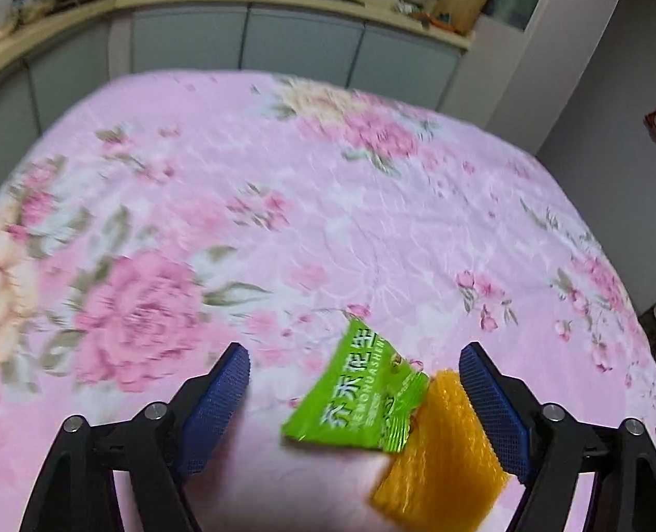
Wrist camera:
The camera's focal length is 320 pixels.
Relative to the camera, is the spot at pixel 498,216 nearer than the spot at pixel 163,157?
no

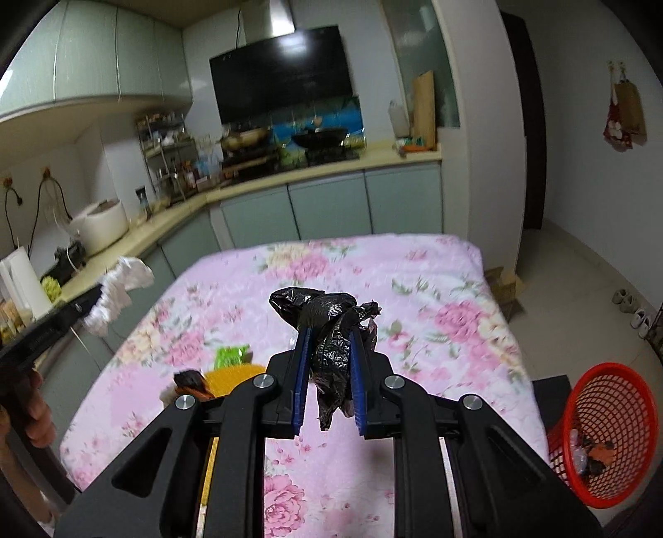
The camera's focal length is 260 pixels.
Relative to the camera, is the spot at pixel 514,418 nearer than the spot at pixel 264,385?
no

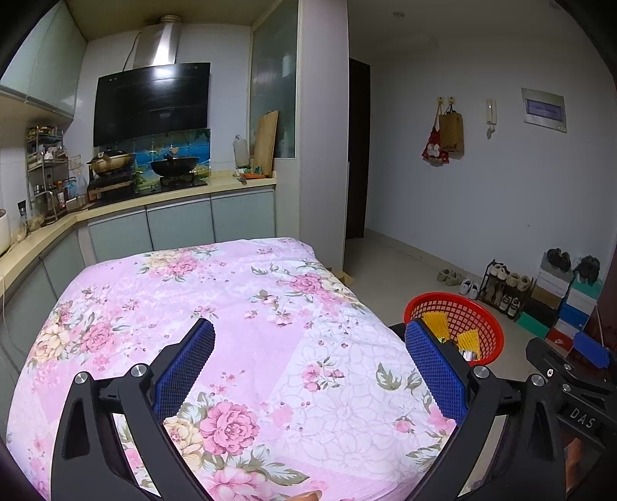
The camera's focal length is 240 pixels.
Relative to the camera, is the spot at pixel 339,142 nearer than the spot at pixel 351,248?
yes

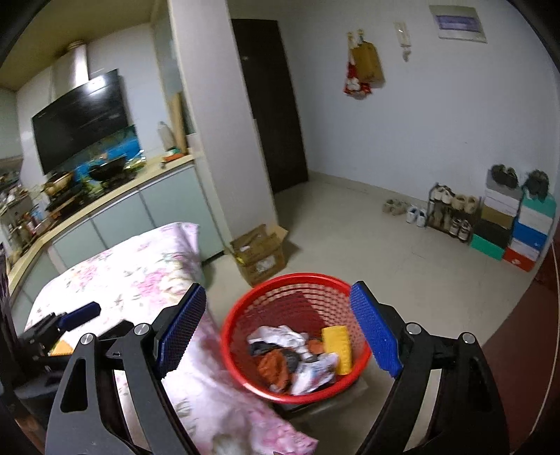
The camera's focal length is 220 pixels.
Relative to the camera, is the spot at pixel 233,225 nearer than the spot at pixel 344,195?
yes

